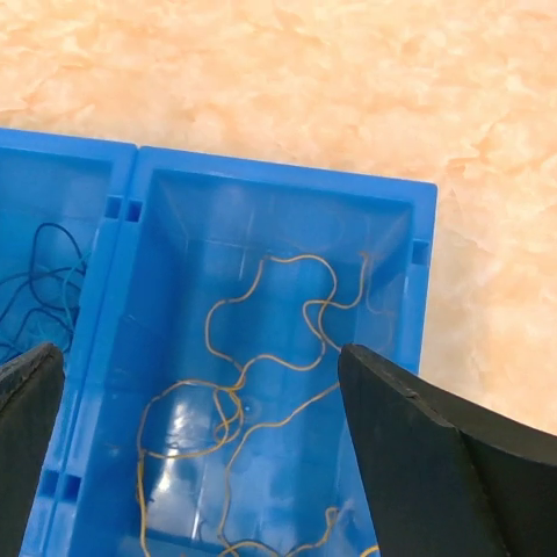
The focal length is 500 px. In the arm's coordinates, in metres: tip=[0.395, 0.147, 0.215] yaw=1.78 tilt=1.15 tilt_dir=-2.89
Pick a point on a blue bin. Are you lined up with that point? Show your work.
Blue bin: at (221, 214)
Going straight down, the gripper lands at: (233, 393)
Error right in the image ≈ -0.004 m
Error up in the image ≈ 0.101 m
Image right, in the arm's axes = (cos(yaw), sin(yaw)) = (cos(1.78), sin(1.78)) = (-0.208, 0.978)
Image up, in the arm's axes = (-sin(yaw), cos(yaw)) = (-0.978, -0.208)
Move = error right * image right + error up * image up = -0.004 * (-0.208, 0.978) + 0.101 * (-0.978, -0.208) = (-0.098, -0.025) m
Target = tip + move = (0.395, 0.147) + (-0.098, -0.025) = (0.297, 0.122) m
Length of the move = sqrt((-0.098)^2 + (-0.025)^2) = 0.101 m
Lined up (within 0.02 m)? 0.101 >= 0.02, so no
